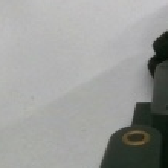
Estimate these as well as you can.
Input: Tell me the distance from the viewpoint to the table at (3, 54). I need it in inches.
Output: 5.0 in.
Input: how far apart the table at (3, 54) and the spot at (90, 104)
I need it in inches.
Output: 1.4 in.
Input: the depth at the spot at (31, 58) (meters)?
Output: 0.126 m.
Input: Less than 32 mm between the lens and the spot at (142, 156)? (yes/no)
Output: No.
